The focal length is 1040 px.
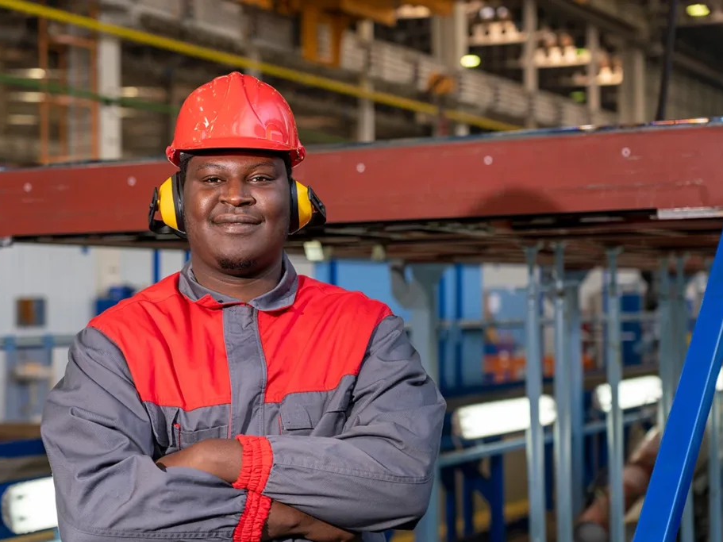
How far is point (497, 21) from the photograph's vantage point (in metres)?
20.8

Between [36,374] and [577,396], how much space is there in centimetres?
619

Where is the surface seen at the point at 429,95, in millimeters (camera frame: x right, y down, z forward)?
(1176, -3023, 17958)

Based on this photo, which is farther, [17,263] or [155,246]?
[17,263]

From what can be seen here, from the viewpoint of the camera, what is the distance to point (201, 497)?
67.8 inches

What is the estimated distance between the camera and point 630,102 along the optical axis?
2291 cm

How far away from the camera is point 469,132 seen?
66.6 feet

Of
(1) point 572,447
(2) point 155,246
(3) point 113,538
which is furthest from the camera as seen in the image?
(1) point 572,447

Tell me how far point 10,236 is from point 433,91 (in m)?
14.5

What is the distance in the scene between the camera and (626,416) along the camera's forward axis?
928cm

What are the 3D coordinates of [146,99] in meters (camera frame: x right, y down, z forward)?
(-3.44, -2.74, 16.57)

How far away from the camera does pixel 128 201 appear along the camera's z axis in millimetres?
3083

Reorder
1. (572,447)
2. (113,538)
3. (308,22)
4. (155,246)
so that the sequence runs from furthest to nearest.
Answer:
1. (308,22)
2. (572,447)
3. (155,246)
4. (113,538)

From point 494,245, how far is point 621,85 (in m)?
19.4

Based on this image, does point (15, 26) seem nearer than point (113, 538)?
No

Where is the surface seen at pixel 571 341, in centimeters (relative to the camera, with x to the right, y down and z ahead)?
(156, 52, 772)

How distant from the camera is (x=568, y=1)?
20.2 meters

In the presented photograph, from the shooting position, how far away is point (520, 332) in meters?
18.0

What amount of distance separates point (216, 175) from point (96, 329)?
1.18 feet

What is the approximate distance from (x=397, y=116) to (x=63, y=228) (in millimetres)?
17423

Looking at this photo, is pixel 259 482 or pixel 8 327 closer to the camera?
pixel 259 482

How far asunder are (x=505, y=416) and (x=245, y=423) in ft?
16.4

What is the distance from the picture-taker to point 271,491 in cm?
174
